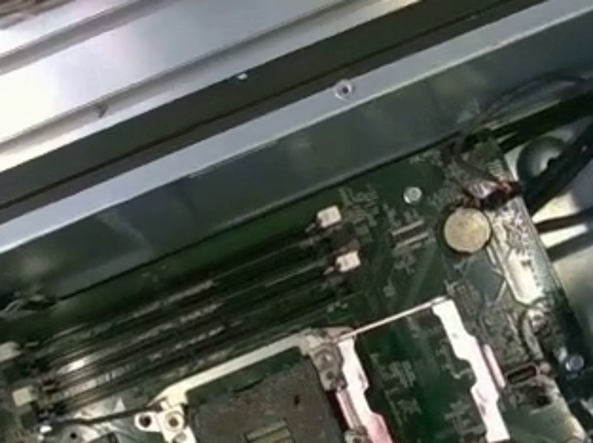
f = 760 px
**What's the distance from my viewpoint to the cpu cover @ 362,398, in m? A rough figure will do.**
0.31

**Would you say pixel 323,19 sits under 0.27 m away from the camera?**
No

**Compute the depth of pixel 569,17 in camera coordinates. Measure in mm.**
194

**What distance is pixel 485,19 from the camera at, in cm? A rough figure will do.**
19

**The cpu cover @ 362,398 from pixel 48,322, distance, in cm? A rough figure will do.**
14

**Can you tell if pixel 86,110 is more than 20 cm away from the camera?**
Yes

